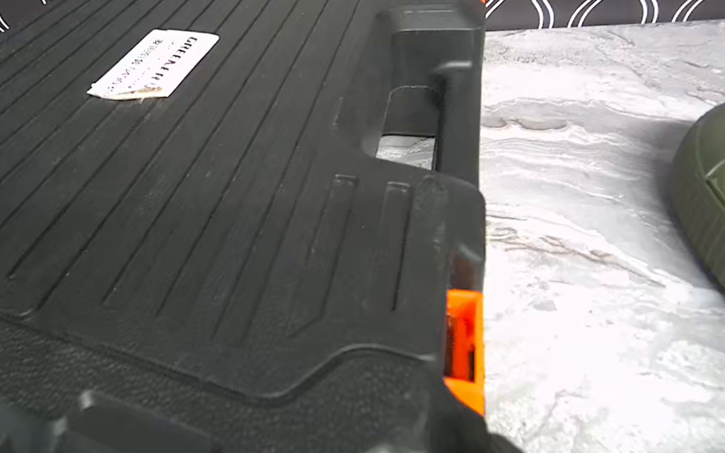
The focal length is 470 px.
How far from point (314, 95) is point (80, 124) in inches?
3.88

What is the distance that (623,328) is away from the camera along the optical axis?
0.751 feet

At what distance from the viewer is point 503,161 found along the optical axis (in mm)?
298

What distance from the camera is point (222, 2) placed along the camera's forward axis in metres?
0.260

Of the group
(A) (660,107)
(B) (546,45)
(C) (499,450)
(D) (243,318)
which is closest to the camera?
(C) (499,450)

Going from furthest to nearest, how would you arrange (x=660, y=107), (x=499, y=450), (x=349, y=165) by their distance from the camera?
(x=660, y=107) > (x=349, y=165) > (x=499, y=450)

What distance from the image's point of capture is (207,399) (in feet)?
0.349

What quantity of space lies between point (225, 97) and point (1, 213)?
0.318 feet

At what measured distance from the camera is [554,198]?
28.0 centimetres

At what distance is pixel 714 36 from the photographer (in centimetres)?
41.2

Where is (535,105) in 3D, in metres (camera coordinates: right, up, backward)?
(0.105, 0.074, -0.339)

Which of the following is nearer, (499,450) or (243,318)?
(499,450)

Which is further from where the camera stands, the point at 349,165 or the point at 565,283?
the point at 565,283

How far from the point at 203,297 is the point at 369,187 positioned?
6.6cm

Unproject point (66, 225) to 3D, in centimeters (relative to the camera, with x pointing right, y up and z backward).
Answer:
(-9.6, 0.0, -13.7)

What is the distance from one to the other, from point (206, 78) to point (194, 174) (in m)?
0.065

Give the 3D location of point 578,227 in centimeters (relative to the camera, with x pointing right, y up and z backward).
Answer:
(10.0, 0.1, -26.6)

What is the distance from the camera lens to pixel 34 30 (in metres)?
0.231

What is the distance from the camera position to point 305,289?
131 millimetres

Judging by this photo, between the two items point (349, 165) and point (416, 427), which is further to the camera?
point (349, 165)

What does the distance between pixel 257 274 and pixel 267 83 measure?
0.332 ft

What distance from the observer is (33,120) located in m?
0.174

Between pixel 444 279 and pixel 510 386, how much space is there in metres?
0.084
